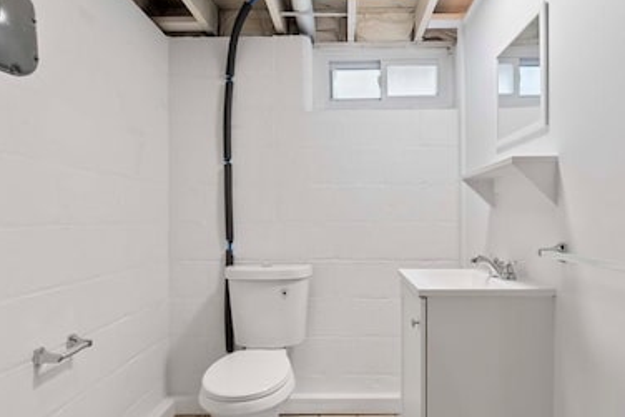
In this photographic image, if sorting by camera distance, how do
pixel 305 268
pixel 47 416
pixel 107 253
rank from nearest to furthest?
pixel 47 416
pixel 107 253
pixel 305 268

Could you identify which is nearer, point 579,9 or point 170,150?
point 579,9

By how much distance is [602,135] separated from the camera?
1094mm

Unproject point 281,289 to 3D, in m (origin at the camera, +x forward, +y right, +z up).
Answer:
(2.27, -0.15, -0.43)

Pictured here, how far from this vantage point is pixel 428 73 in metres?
2.68

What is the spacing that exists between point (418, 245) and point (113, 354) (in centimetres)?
160

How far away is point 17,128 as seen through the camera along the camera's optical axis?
4.63 ft

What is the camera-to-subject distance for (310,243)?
2.47 m

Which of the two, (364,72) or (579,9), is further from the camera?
(364,72)

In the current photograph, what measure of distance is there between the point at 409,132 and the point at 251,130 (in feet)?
2.89

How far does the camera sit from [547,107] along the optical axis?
141 centimetres

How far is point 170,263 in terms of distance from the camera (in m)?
2.50

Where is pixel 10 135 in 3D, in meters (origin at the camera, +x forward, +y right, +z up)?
(1.38, -0.88, 0.20)

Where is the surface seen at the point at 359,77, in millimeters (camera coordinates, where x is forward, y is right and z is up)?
(2719, 296, 772)

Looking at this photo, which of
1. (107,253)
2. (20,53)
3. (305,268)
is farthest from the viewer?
(305,268)

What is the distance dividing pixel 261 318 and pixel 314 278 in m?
0.38

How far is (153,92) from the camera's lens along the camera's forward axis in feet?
7.82

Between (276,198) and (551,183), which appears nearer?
(551,183)

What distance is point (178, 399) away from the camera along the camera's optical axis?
241 cm

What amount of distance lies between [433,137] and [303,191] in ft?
2.57

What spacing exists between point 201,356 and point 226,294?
378 mm

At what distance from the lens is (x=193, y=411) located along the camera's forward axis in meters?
2.39

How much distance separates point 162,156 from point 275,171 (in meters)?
0.60
